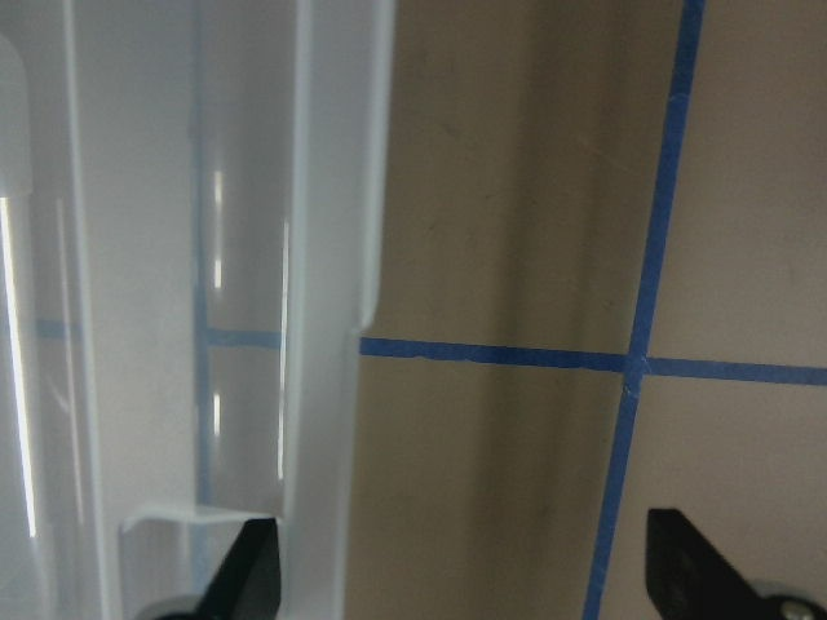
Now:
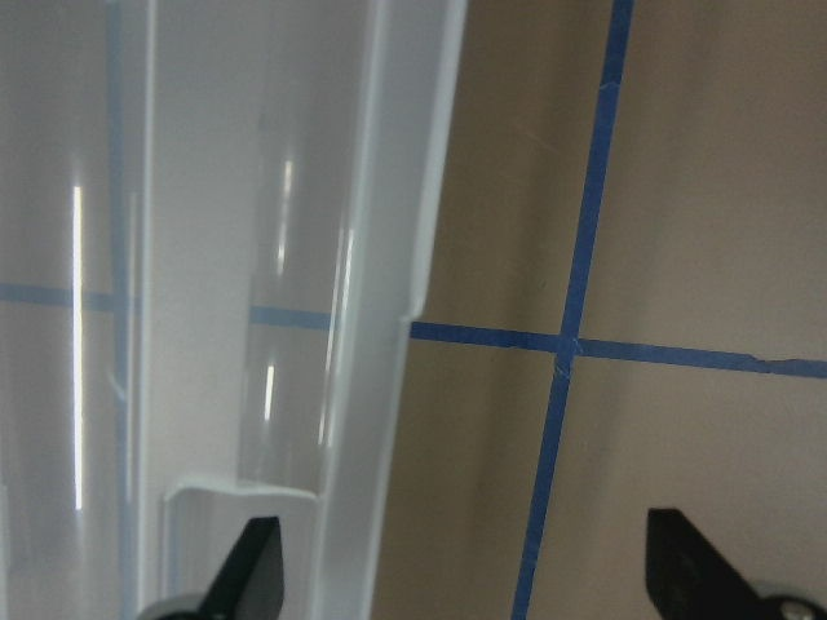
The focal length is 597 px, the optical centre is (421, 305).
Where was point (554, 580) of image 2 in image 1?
[623, 603]
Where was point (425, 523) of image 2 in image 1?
[489, 548]
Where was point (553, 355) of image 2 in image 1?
[621, 375]
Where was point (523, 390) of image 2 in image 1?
[590, 411]
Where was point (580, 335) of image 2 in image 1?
[650, 353]
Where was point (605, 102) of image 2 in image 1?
[674, 114]
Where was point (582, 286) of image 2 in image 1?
[650, 303]
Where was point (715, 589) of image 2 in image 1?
on the gripper
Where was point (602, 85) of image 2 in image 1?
[671, 97]
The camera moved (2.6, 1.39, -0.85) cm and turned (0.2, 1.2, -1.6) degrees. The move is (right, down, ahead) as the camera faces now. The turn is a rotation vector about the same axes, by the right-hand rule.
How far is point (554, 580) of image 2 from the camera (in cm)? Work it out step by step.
Match in image 1: (623, 603)
Lens distortion: small
With the camera's turn undone = (623, 603) rotated by (-0.2, -1.2, 1.6) degrees = (601, 609)
Parallax in x = 601 - 554 = 47 px
Pixels from centre = 601 - 421 = 180 px
Depth = (focal length * move right - pixels from centre * move ahead) / parallax = (597 * 2.6 - 180 * (-0.85)) / 47 = (1552.2 - (-153)) / 47 = 1705.2 / 47 = 36.3 cm
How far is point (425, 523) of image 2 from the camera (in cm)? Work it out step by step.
Match in image 1: (489, 548)
Lens distortion: small
With the camera's turn undone = (489, 548) rotated by (-0.2, -1.2, 1.6) degrees = (470, 552)
Parallax in x = 470 - 425 = 45 px
Pixels from centre = 470 - 421 = 49 px
Depth = (focal length * move right - pixels from centre * move ahead) / parallax = (597 * 2.6 - 49 * (-0.85)) / 45 = (1552.2 - (-41.65)) / 45 = 1593.85 / 45 = 35.4 cm
